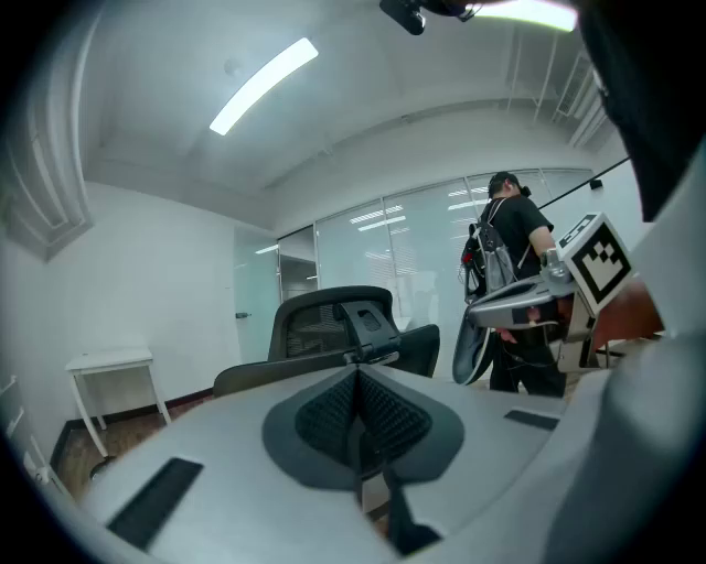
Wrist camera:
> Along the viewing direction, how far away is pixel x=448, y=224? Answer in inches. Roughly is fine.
64
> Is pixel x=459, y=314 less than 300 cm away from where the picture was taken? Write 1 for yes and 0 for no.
1
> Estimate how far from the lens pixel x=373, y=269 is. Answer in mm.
1981
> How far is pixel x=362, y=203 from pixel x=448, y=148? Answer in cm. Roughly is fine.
130
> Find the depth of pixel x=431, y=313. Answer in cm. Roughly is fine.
169
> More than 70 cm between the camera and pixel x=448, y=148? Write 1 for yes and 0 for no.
1
